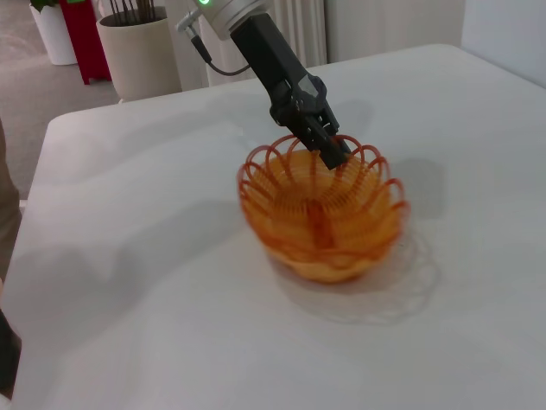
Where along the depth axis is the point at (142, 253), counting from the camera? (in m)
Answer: About 0.427 meters.
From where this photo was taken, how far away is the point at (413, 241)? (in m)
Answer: About 0.401 meters.
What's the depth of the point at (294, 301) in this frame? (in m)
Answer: About 0.360 meters.
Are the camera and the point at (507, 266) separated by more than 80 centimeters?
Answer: No.
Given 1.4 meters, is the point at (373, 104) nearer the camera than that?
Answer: Yes.
